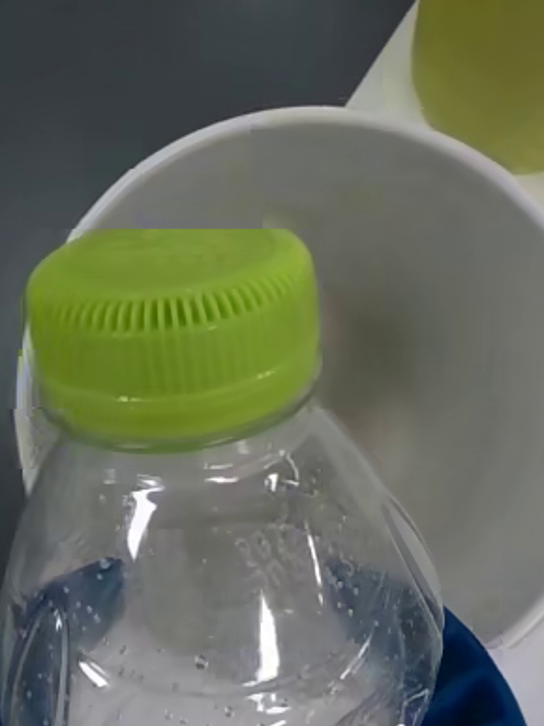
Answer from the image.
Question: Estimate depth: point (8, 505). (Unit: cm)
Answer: 123.0 cm.

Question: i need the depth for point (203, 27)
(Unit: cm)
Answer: 123.8 cm.

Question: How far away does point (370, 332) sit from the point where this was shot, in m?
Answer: 0.476 m.

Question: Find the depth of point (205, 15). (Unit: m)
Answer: 1.239 m.

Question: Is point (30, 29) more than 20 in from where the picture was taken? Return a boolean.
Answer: True

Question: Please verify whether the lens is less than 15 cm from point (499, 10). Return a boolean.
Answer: False

